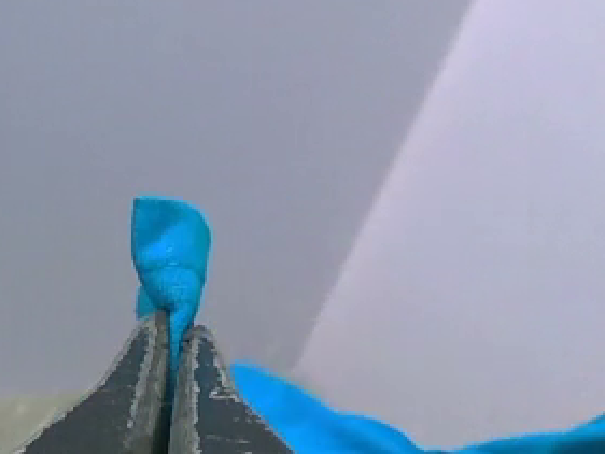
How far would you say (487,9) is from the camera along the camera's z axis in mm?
1062

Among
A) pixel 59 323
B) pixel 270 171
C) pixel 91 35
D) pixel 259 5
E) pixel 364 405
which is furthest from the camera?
pixel 364 405

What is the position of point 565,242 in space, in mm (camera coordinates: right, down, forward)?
(292, 17, 978)

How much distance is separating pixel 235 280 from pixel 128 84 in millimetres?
343

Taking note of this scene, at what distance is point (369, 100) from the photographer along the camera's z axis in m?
1.058

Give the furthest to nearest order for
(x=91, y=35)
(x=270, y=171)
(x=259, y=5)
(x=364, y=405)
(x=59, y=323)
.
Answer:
(x=364, y=405)
(x=270, y=171)
(x=59, y=323)
(x=259, y=5)
(x=91, y=35)

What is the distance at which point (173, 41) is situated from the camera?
840 mm

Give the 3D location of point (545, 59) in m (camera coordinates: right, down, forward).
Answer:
(0.277, -0.193, 1.003)

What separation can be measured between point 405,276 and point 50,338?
1.535 ft

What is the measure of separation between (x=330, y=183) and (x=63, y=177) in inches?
14.92

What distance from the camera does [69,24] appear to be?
762 millimetres

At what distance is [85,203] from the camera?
34.58 inches

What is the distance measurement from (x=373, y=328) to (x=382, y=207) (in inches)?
6.50

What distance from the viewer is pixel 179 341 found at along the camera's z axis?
13.3 cm

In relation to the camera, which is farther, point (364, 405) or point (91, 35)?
point (364, 405)

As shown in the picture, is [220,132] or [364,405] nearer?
[220,132]

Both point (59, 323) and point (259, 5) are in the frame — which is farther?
point (59, 323)

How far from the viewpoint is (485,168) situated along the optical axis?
3.461 feet

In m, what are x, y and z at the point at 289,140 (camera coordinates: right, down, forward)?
(-0.017, -0.103, 1.015)

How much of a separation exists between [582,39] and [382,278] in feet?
1.286

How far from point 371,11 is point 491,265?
33.4cm

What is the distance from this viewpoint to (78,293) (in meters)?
0.938

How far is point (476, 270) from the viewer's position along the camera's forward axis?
41.56 inches
